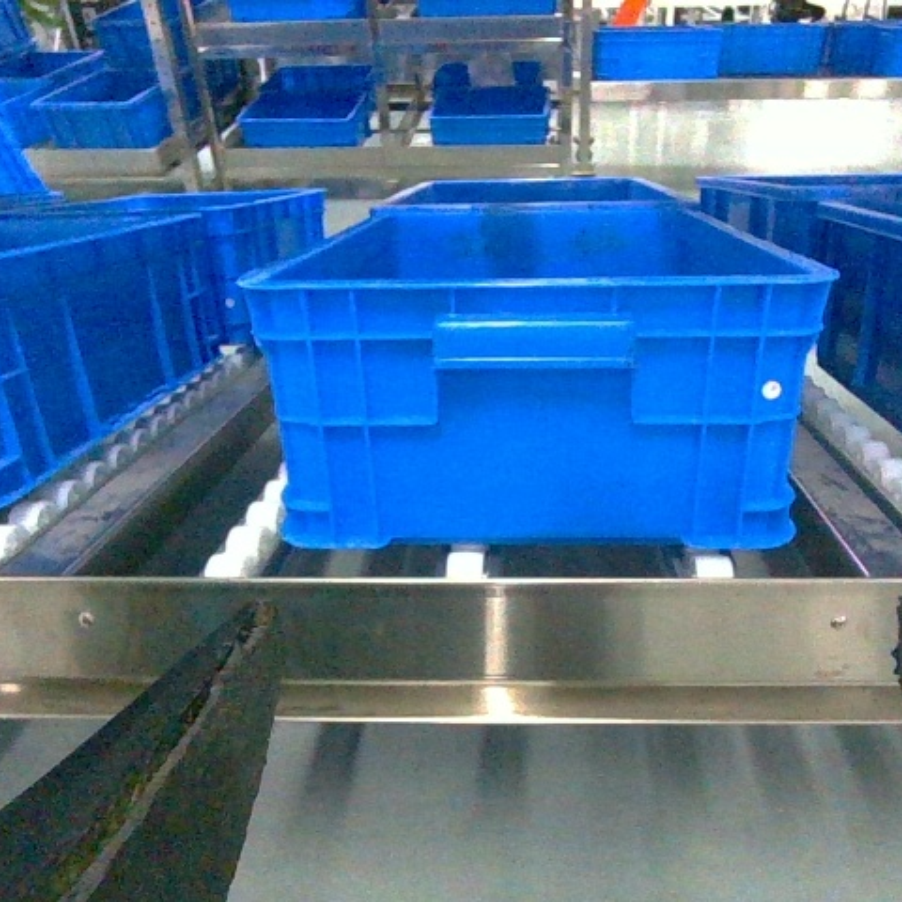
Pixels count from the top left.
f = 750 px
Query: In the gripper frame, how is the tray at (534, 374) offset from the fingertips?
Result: right 0.006 metres, then down 0.086 metres, then forward 0.298 metres
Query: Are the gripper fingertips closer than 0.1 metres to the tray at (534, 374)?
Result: no
